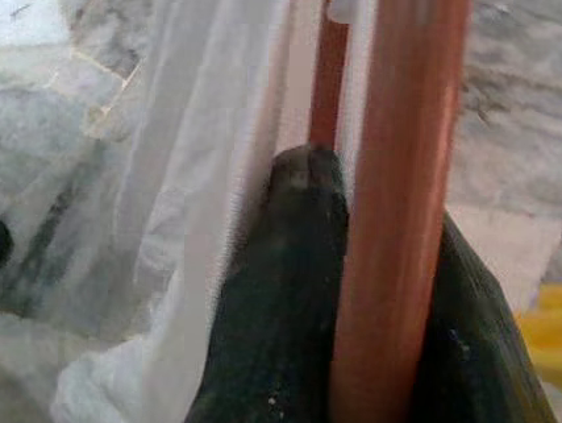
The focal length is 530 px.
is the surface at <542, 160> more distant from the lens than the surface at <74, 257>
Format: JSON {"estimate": true}
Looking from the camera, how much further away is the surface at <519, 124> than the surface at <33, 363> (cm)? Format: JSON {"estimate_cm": 31.8}
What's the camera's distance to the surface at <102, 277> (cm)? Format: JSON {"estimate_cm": 75.3}
